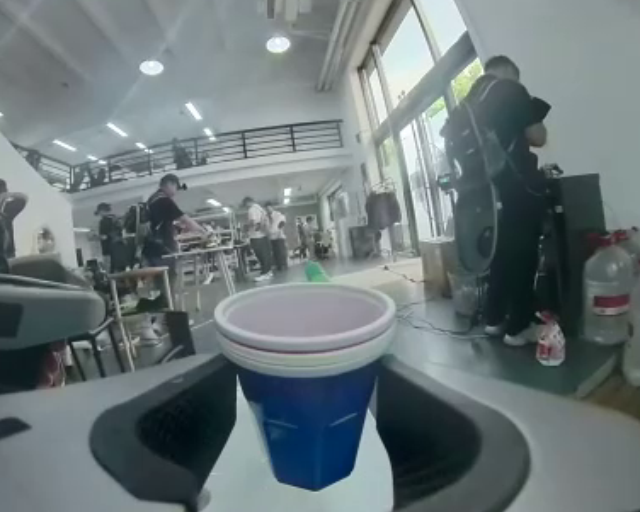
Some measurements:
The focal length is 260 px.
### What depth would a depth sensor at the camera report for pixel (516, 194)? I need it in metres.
1.01m

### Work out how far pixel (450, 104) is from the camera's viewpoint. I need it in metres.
2.69m

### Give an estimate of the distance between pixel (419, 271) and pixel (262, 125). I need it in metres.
5.05m

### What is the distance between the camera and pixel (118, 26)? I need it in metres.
3.08m

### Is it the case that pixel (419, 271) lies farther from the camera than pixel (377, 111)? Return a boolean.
false

